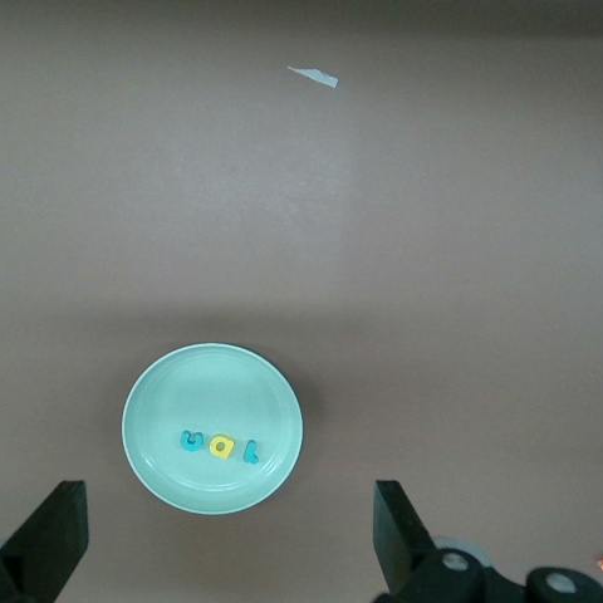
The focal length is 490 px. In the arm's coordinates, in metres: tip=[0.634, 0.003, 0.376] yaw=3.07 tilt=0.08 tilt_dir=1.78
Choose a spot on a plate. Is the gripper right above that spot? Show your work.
Plate: pixel (212, 423)
Spot straight below the gripper: (245, 306)
Gap right in the image ≈ -0.041 m
Gap up in the image ≈ -0.134 m
Image right, in the arm's axes = (cos(yaw), sin(yaw)) = (cos(3.07), sin(3.07)) = (-0.997, 0.072)
Image up, in the arm's axes = (-sin(yaw), cos(yaw)) = (-0.072, -0.997)
Move = gap right * image right + gap up * image up = -0.041 * (-0.997, 0.072) + (-0.134) * (-0.072, -0.997) = (0.051, 0.131) m
Goal = tip + move = (0.634, 0.003) + (0.051, 0.131) = (0.685, 0.134) m
Length of the move = sqrt(0.051^2 + 0.131^2) = 0.141 m
Lined up (within 0.02 m)? 0.141 >= 0.02, so no
